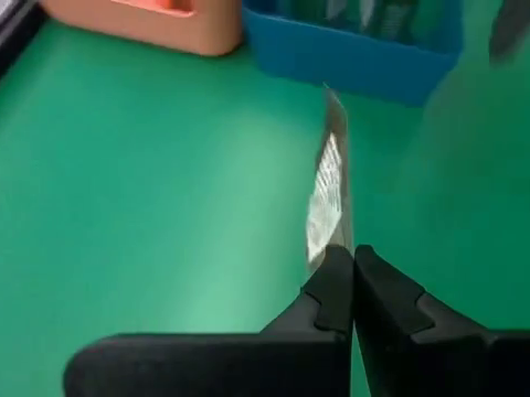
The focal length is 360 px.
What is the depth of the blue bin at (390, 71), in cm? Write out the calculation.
True size: about 17.8 cm
Edges: (254, 52), (459, 52)
Apparent size = 459 - 254 = 205 px
Depth = focal length * true size / apparent size = 360 * 17.8 / 205 = 31.3 cm
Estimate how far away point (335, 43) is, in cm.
30.0
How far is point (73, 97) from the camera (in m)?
0.298
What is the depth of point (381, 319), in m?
0.070
